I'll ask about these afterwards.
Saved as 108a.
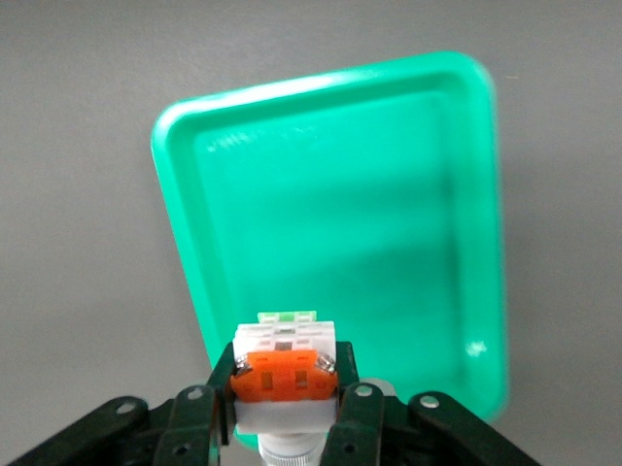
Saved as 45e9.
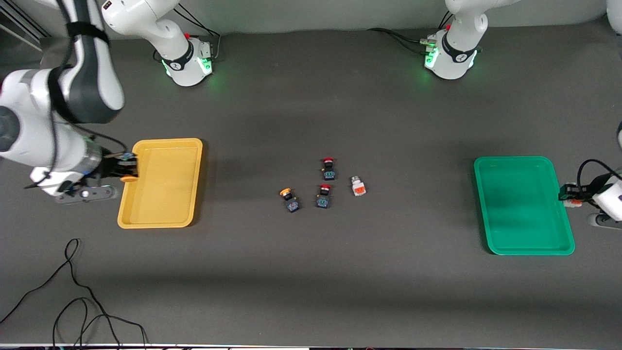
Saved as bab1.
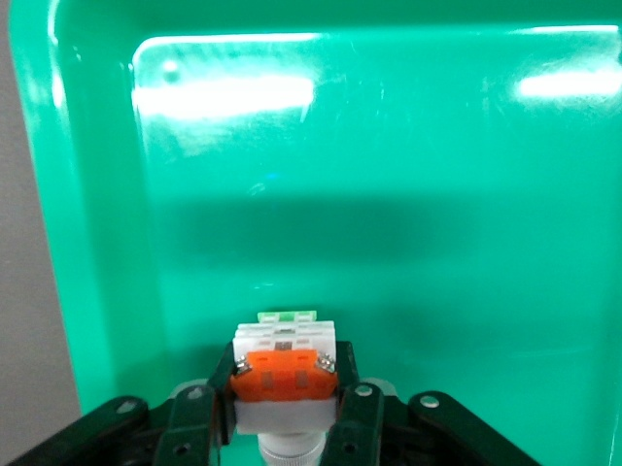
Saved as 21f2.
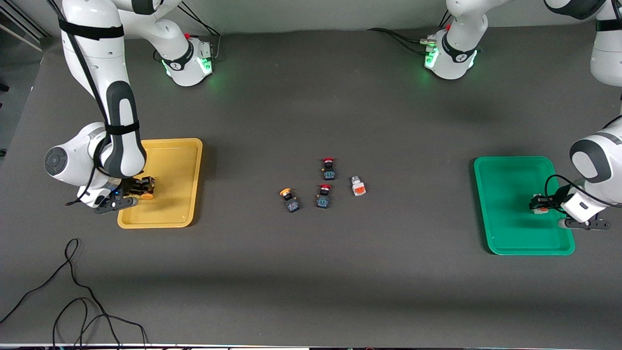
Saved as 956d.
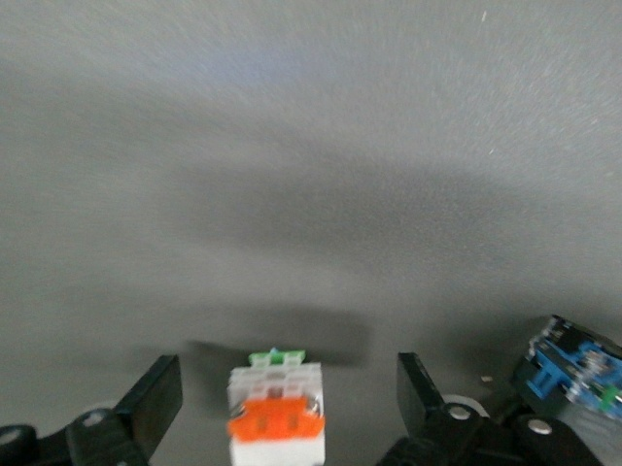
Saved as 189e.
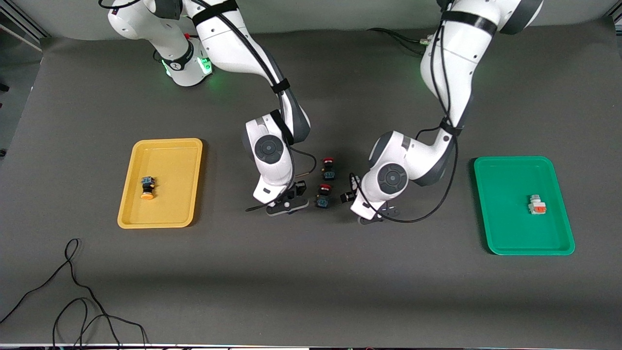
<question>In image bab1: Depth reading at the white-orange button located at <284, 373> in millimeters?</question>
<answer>The white-orange button located at <284, 373> sits about 129 millimeters away.</answer>
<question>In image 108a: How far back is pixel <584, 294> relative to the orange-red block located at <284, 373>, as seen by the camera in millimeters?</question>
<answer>214 millimeters, approximately.</answer>
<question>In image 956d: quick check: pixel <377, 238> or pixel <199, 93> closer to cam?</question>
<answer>That would be pixel <199, 93>.</answer>
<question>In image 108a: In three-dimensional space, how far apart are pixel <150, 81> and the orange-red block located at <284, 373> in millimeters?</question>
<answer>276 millimeters or so.</answer>
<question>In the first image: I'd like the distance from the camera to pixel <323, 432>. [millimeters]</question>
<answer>Somewhere near 147 millimeters.</answer>
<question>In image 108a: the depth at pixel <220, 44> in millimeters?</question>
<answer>The camera is 296 millimeters from pixel <220, 44>.</answer>
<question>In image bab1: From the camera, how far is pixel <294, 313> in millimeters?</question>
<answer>Its depth is about 154 millimeters.</answer>
